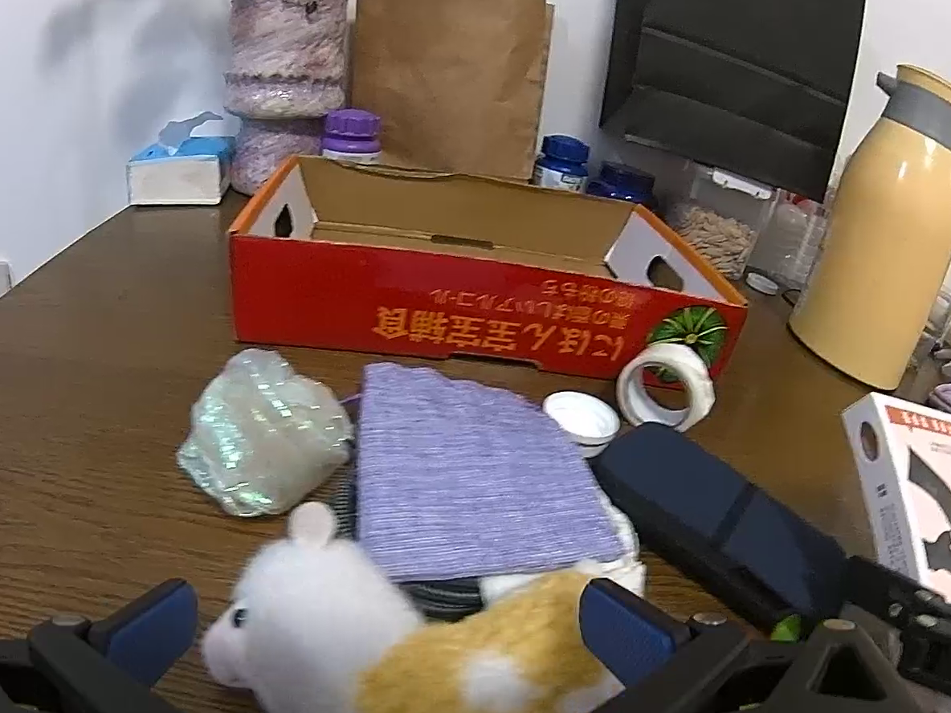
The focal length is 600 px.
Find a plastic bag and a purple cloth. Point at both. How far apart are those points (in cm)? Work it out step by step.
Plastic bag: at (271, 434), depth ≈ 22.3 cm
Purple cloth: at (471, 485), depth ≈ 23.6 cm
Gap in the image plane ≈ 8.0 cm
Depth gap = 23.6 − 22.3 = 1.3 cm
Distance = √(gap in the image plane² + depth gap²) = √(8.0² + 1.3²) = 8.1 cm
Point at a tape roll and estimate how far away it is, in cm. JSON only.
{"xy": [676, 359], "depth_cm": 30.2}
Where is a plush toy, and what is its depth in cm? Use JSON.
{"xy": [333, 649], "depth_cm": 15.2}
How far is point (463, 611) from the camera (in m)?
0.208
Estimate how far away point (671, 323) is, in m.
0.341
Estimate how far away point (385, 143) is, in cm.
60.7
